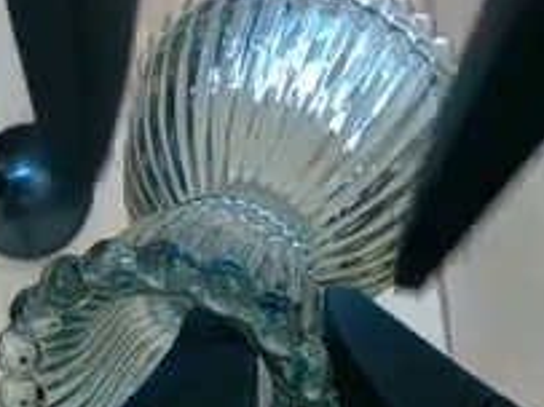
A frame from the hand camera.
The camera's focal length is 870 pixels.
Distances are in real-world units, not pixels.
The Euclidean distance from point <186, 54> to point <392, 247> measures 0.044 m.
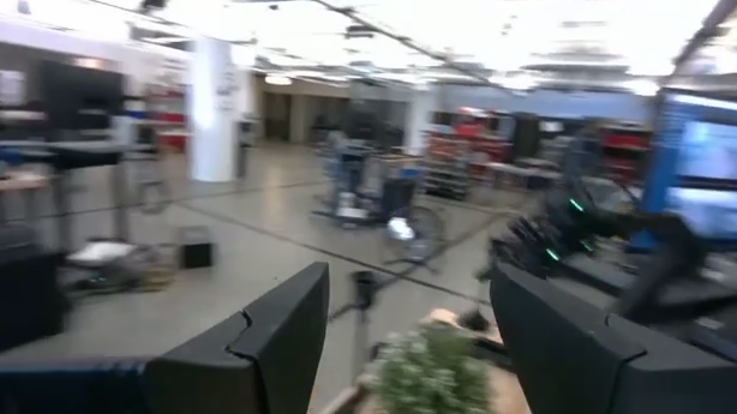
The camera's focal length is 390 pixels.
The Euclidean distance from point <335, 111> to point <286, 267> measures 2.565 m.
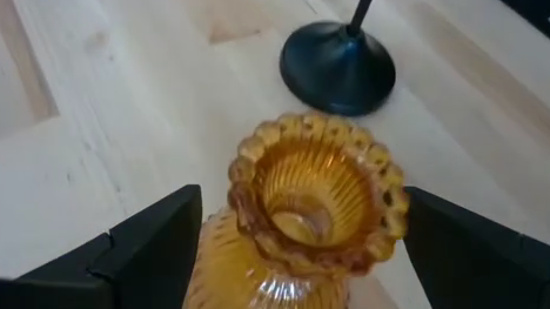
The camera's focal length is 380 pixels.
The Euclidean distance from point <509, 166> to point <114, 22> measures 0.236 m.
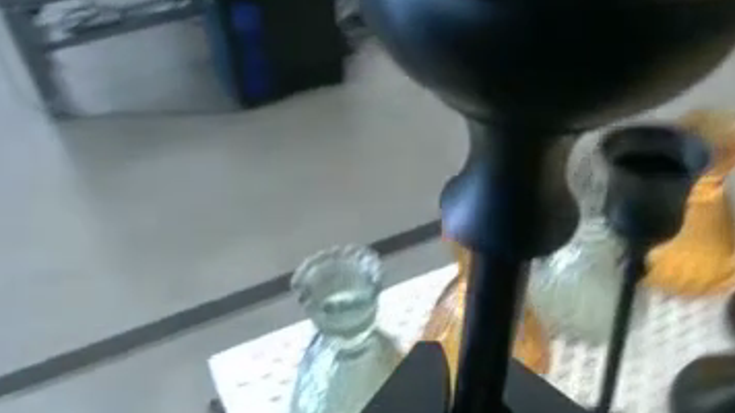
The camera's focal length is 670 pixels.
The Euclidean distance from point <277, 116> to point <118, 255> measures 0.837 m.
